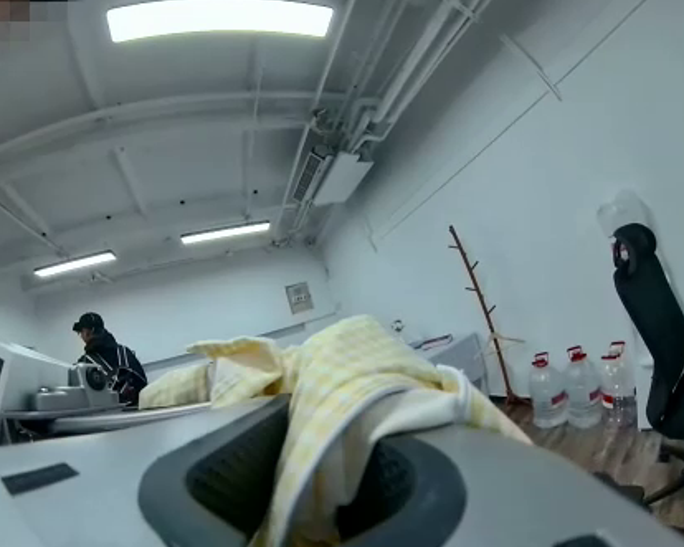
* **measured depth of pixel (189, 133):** 1.84 m
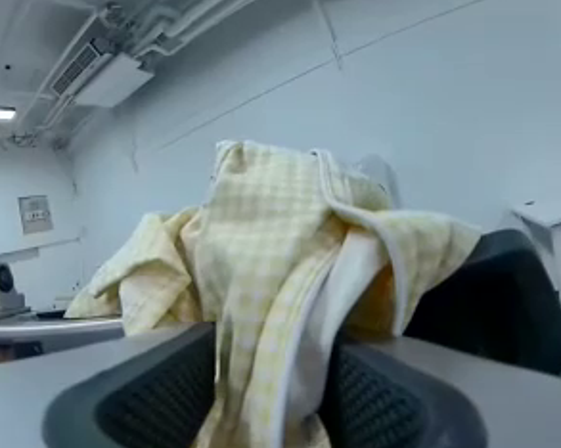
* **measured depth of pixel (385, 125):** 1.84 m
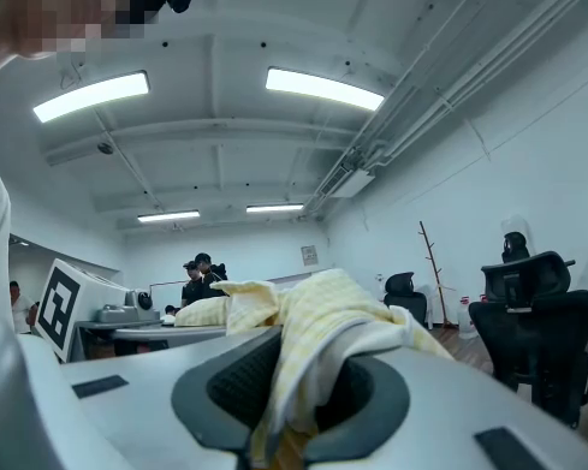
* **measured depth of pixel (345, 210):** 4.36 m
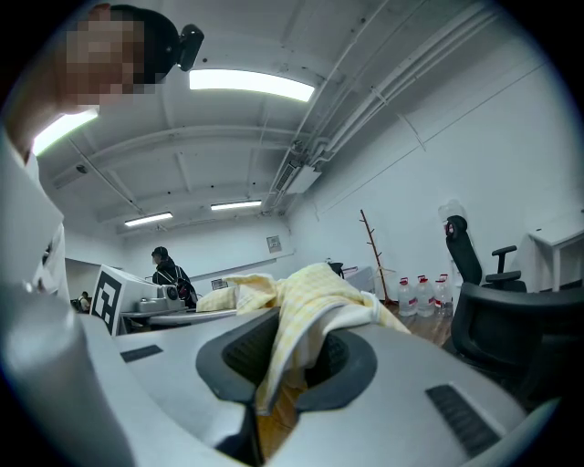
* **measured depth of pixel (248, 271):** 4.03 m
